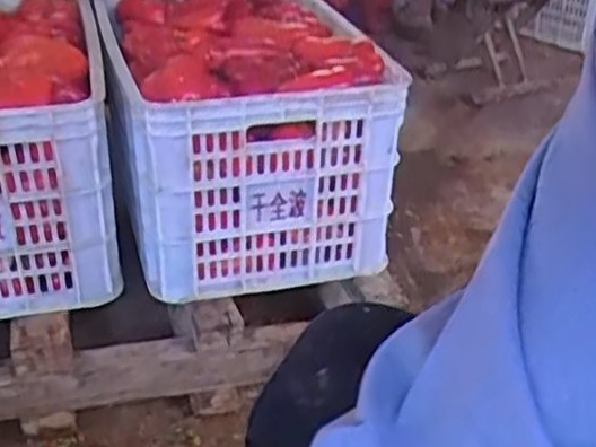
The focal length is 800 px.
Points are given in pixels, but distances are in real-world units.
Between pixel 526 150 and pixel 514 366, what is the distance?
172.6 cm

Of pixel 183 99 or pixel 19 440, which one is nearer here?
pixel 183 99

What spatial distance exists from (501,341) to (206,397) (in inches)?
33.29

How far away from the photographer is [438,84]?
6.841 feet

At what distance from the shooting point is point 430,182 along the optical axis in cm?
170.4

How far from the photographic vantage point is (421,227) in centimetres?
156.6

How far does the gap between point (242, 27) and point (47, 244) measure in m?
0.413

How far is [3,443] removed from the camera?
1.036 m

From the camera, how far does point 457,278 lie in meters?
1.473

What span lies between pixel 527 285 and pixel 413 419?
70mm

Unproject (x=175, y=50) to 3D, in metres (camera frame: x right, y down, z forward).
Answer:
(-0.169, -0.238, 1.104)

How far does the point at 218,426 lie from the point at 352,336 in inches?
22.44

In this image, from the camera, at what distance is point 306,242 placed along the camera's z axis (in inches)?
42.48

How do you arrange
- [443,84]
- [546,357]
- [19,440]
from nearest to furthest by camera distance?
[546,357] < [19,440] < [443,84]

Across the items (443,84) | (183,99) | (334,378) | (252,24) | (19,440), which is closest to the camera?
(334,378)

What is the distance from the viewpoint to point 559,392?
28.3cm

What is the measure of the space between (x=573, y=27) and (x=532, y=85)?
1.114ft

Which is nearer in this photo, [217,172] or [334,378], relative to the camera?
[334,378]

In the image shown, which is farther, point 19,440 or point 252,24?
point 252,24

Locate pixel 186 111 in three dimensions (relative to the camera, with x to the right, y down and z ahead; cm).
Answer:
(-13.0, -13.1, 93.7)

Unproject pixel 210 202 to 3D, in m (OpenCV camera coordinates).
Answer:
(-0.111, -0.027, 1.015)

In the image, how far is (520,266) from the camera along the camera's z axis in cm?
30.3

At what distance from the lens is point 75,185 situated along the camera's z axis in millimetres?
953
